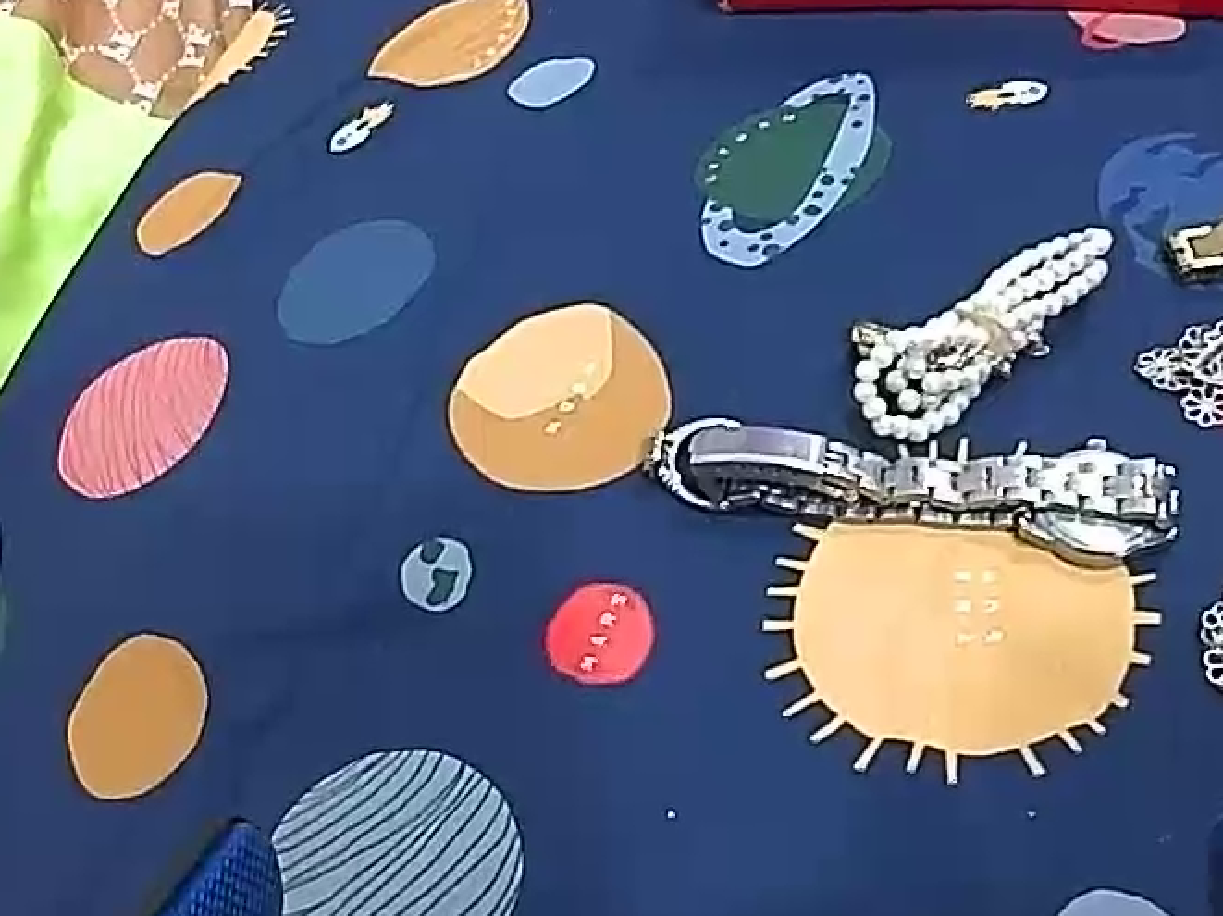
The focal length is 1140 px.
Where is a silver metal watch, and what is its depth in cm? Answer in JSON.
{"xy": [1099, 506], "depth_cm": 19.9}
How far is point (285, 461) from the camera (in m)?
0.233
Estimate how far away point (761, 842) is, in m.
0.175
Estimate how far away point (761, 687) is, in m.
0.191
